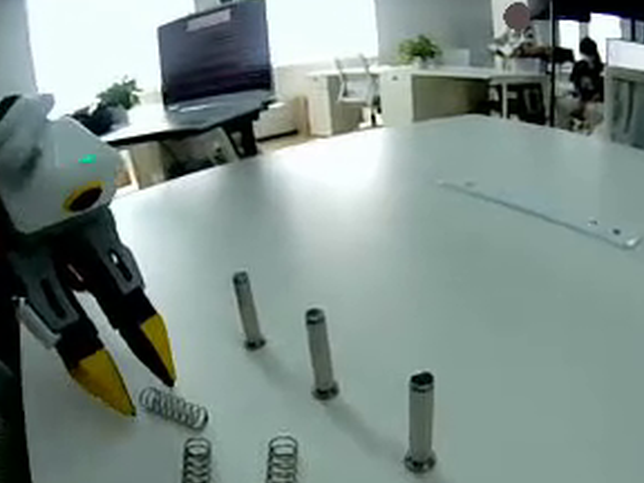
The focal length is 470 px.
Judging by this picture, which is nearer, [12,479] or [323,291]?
[12,479]

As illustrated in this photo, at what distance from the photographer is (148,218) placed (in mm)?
669

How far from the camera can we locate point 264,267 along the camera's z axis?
463mm

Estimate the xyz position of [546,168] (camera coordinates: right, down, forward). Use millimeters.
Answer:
(369, -134, 725)

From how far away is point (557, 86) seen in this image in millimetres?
4014

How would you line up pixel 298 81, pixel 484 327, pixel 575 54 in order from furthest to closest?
pixel 298 81, pixel 575 54, pixel 484 327

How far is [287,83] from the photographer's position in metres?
4.728

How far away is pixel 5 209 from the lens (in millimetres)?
235

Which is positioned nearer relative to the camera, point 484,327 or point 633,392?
point 633,392

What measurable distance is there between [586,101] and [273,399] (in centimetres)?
464.9

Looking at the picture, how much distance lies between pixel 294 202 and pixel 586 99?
14.194 feet

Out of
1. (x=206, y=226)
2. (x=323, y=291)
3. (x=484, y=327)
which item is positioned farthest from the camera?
(x=206, y=226)

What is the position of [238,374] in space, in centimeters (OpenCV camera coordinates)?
(-5.7, 8.9, 30.9)

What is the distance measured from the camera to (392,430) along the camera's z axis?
246mm

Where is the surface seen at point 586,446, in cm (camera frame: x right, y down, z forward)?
(14.8, 10.7, 21.4)

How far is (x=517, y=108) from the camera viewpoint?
404.4 cm

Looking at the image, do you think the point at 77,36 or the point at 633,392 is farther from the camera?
the point at 77,36

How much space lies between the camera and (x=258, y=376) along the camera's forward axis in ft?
1.000

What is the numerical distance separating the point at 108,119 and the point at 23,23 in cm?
186.0

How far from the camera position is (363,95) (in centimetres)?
446.3

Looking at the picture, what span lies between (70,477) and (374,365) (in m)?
0.208

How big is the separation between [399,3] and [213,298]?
217.21 inches

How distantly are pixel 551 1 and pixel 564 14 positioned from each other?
0.168 m
